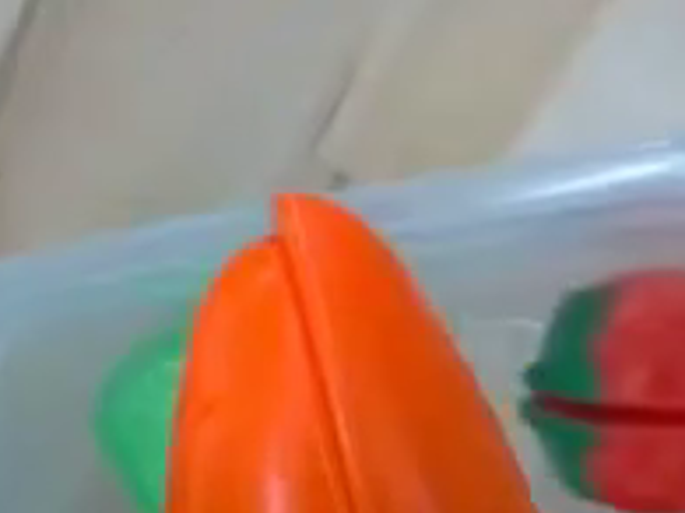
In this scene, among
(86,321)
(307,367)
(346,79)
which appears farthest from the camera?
(346,79)

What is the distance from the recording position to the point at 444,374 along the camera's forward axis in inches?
3.64

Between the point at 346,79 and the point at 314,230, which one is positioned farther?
the point at 346,79

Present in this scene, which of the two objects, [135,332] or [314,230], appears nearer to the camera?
[314,230]

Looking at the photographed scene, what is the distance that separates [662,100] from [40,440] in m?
0.143

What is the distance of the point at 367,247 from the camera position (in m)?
0.096

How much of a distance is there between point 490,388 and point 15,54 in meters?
0.153

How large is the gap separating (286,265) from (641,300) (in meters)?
0.120

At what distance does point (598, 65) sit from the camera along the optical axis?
0.778 ft

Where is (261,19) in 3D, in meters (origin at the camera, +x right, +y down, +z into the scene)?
(-0.019, -0.054, 0.269)

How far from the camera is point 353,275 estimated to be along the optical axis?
93 mm

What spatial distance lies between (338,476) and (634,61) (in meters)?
0.169

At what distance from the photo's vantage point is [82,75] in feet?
0.956

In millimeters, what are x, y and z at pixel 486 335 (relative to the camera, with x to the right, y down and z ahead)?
(30, 17, 244)

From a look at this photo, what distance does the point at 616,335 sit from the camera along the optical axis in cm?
19.9

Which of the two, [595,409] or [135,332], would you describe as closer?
[595,409]

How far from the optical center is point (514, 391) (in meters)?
0.241

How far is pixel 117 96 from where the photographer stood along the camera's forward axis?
0.287 meters

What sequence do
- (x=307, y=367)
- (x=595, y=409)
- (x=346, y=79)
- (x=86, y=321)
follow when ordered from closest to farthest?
(x=307, y=367), (x=595, y=409), (x=86, y=321), (x=346, y=79)

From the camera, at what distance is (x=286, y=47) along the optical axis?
10.50 inches

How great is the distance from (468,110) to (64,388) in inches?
4.08

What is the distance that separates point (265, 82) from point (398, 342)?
0.186 metres

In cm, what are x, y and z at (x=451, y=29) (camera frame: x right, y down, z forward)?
(2.2, -4.7, 25.0)
